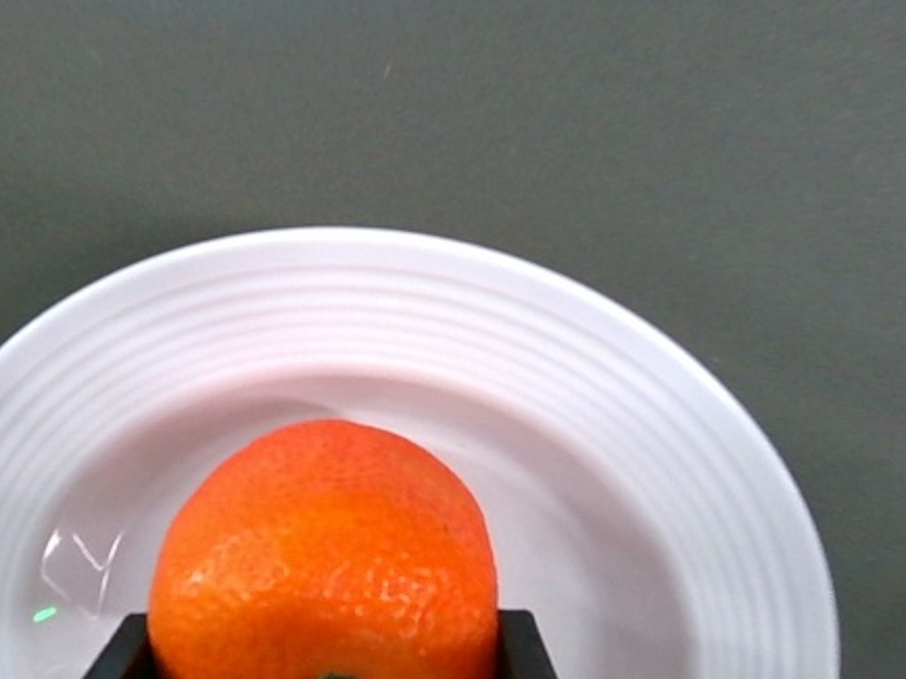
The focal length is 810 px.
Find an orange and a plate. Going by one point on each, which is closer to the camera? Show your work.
Orange: pixel (322, 596), depth ≈ 12.6 cm
Plate: pixel (656, 540), depth ≈ 18.3 cm
Compare the depths: 12.6 < 18.3
Closer to the camera: orange
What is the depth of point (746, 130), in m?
0.176
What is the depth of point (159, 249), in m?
0.192
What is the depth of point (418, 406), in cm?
18.3
